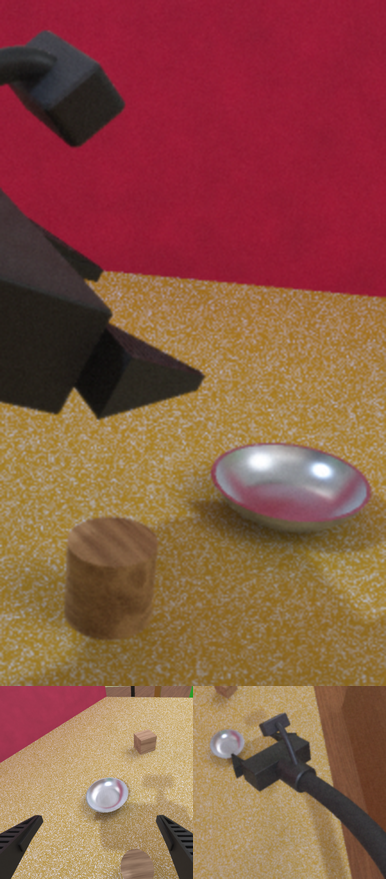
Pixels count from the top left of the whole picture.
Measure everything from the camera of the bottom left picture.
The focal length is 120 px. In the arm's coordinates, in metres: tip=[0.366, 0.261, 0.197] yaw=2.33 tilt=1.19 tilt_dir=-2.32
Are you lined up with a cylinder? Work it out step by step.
Cylinder: pixel (136, 865)
Where the gripper would land if lowered vertically: (117, 853)
Error right in the picture ≈ 0.032 m
Error up in the picture ≈ -0.025 m
Picture right, in the arm's axes = (cos(yaw), sin(yaw)) = (cos(2.33), sin(2.33)) = (-0.688, 0.725)
Picture up, in the arm's axes = (-sin(yaw), cos(yaw)) = (-0.725, -0.688)
Move = error right × picture right + error up × picture up = 0.032 × (-0.688, 0.725) + (-0.025) × (-0.725, -0.688) = (-0.004, 0.040) m
New position = tip + move = (0.366, 0.261) + (-0.004, 0.040) = (0.362, 0.301) m
Length of the move = √((-0.004)² + 0.040²) = 0.040 m
Lined up (within 0.02 m)? 0.040 ≥ 0.02, so no
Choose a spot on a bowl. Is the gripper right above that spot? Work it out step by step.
Bowl: pixel (107, 794)
Where the gripper would land if lowered vertically: (117, 853)
Error right in the picture ≈ -0.021 m
Error up in the picture ≈ 0.135 m
Picture right, in the arm's axes = (cos(yaw), sin(yaw)) = (cos(2.33), sin(2.33)) = (-0.688, 0.725)
Picture up, in the arm's axes = (-sin(yaw), cos(yaw)) = (-0.725, -0.688)
Move = error right × picture right + error up × picture up = -0.021 × (-0.688, 0.725) + 0.135 × (-0.725, -0.688) = (-0.083, -0.108) m
New position = tip + move = (0.366, 0.261) + (-0.083, -0.108) = (0.283, 0.153) m
Length of the move = √((-0.083)² + (-0.108)²) = 0.136 m
Lined up (within 0.02 m)? 0.136 ≥ 0.02, so no
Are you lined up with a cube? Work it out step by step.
Cube: pixel (144, 741)
Where the gripper would land if lowered vertically: (117, 853)
Error right in the picture ≈ 0.102 m
Error up in the picture ≈ 0.291 m
Picture right, in the arm's axes = (cos(yaw), sin(yaw)) = (cos(2.33), sin(2.33)) = (-0.688, 0.725)
Picture up, in the arm's axes = (-sin(yaw), cos(yaw)) = (-0.725, -0.688)
Move = error right × picture right + error up × picture up = 0.102 × (-0.688, 0.725) + 0.291 × (-0.725, -0.688) = (-0.281, -0.126) m
New position = tip + move = (0.366, 0.261) + (-0.281, -0.126) = (0.085, 0.135) m
Length of the move = √((-0.281)² + (-0.126)²) = 0.308 m
Lined up (within 0.02 m)? 0.308 ≥ 0.02, so no
